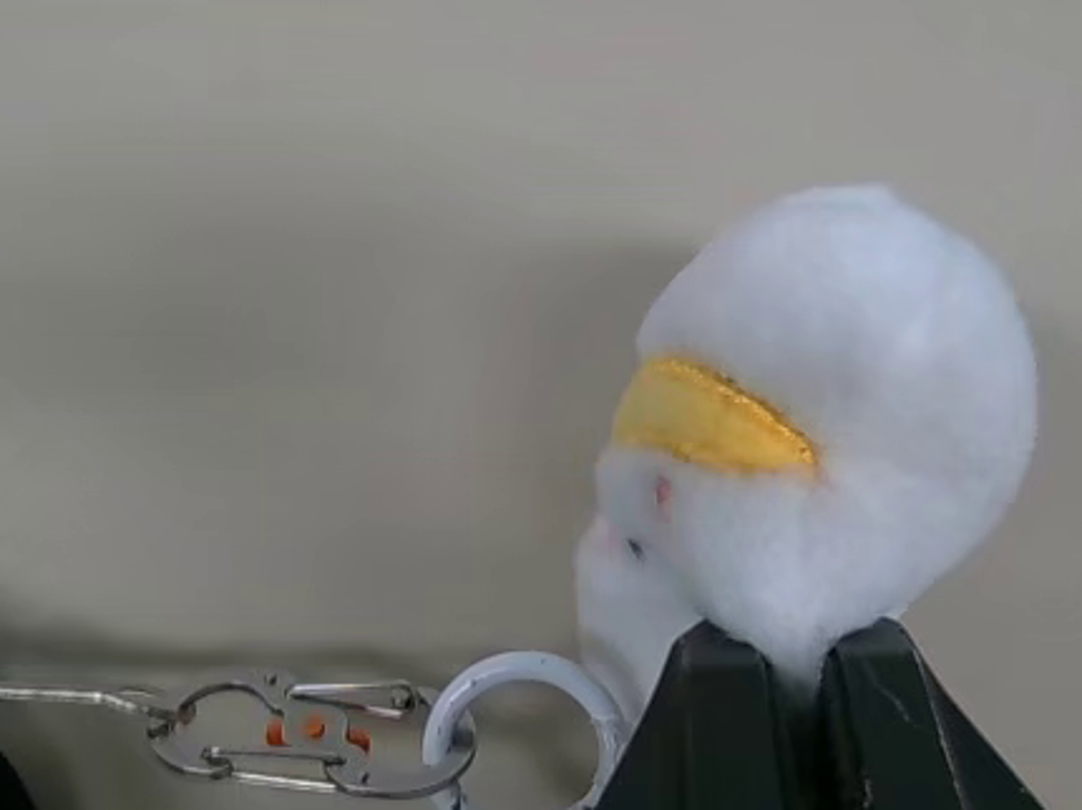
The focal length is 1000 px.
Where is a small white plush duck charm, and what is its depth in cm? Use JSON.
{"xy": [829, 416], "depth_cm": 8.2}
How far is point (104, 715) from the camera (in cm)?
12.2
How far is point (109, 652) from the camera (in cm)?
12.1
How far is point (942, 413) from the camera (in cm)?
8.2
